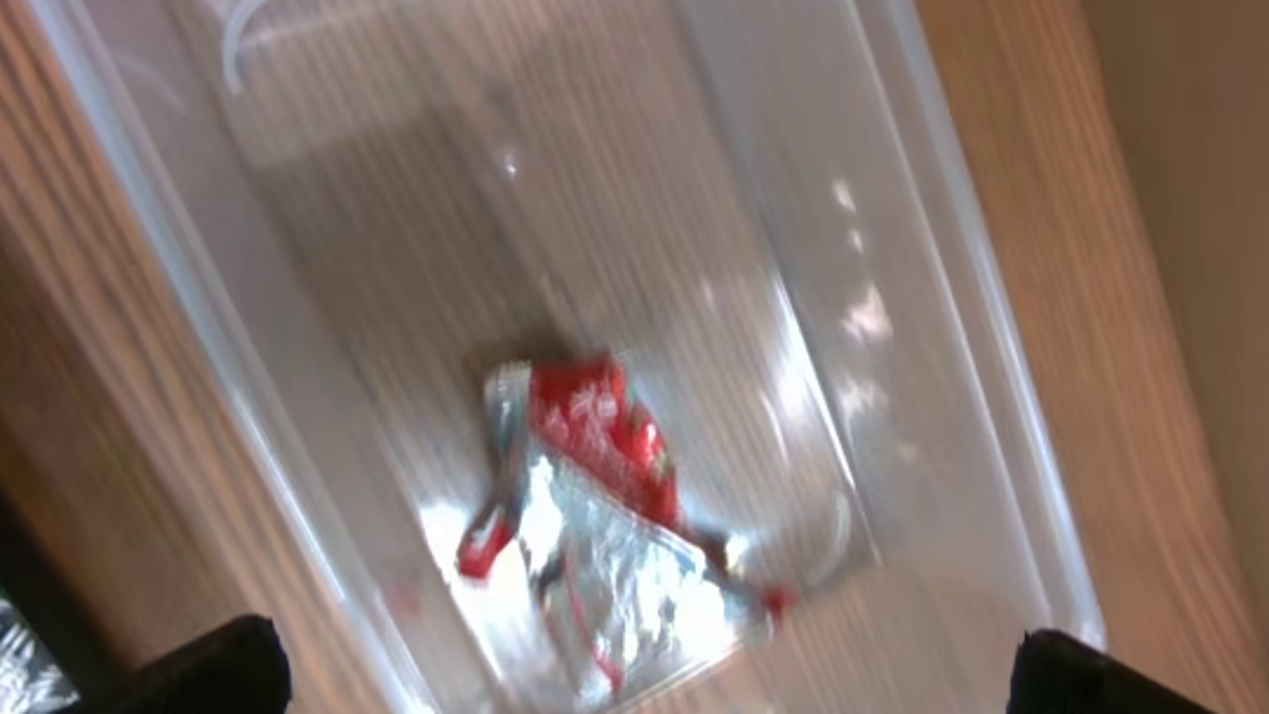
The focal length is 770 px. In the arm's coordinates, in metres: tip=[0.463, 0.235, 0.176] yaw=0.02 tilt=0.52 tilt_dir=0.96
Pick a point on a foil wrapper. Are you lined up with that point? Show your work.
Foil wrapper: pixel (645, 609)
Going straight down, the gripper lands at: (482, 459)
Error right in the image ≈ 0.060 m
Error up in the image ≈ -0.058 m
Image right, in the arm's axes = (cos(yaw), sin(yaw)) = (cos(0.02), sin(0.02)) = (1.000, 0.020)
Image up, in the arm's axes = (-sin(yaw), cos(yaw)) = (-0.020, 1.000)
Move = error right × image right + error up × image up = 0.060 × (1.000, 0.020) + (-0.058) × (-0.020, 1.000) = (0.061, -0.057) m
New position = tip + move = (0.463, 0.235) + (0.061, -0.057) = (0.524, 0.178) m
Length of the move = √(0.061² + (-0.057)²) = 0.083 m
Lined up (within 0.02 m)? 0.083 ≥ 0.02, so no
